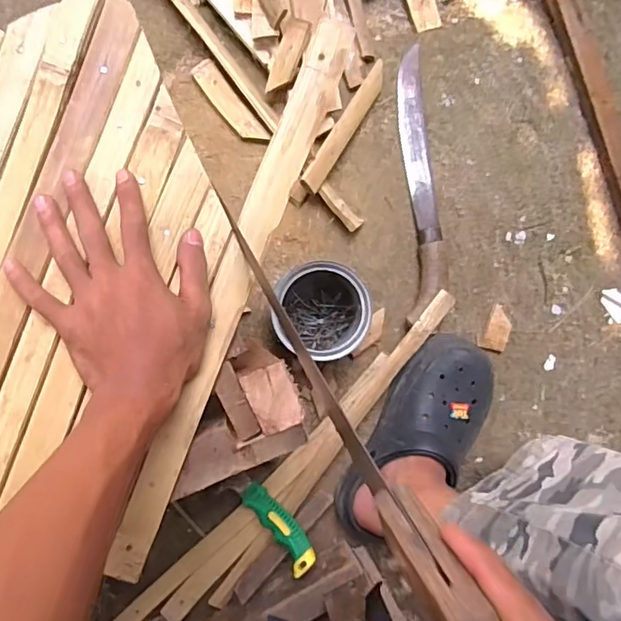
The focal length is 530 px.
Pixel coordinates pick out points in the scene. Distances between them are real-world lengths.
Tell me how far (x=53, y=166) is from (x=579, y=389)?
692mm

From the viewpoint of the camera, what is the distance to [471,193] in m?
0.733

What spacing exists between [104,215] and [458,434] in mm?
478

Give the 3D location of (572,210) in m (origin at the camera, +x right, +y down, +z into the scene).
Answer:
(0.328, -0.126, 0.751)

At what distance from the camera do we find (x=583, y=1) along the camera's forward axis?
74.6cm

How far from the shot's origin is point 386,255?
0.716 m

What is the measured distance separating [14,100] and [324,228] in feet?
1.325

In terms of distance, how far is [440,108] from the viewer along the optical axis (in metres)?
0.727

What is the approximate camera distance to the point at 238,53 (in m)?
0.682

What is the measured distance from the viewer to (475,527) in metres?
0.544

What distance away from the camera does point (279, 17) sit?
0.634m

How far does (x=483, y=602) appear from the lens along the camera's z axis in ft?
0.723

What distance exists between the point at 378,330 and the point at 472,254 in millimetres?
157

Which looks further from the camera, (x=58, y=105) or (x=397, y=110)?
(x=397, y=110)

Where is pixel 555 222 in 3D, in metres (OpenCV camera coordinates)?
(0.308, -0.111, 0.749)

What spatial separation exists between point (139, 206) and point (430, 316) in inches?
16.20

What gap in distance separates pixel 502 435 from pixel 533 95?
44.1cm

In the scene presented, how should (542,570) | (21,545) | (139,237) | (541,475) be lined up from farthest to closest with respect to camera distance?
(541,475), (542,570), (139,237), (21,545)

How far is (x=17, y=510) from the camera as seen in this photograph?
241 millimetres

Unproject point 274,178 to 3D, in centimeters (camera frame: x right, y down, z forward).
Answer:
(-2.9, -9.8, 40.4)

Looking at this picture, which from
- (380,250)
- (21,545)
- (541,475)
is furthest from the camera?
(380,250)

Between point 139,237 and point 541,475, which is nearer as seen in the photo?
point 139,237
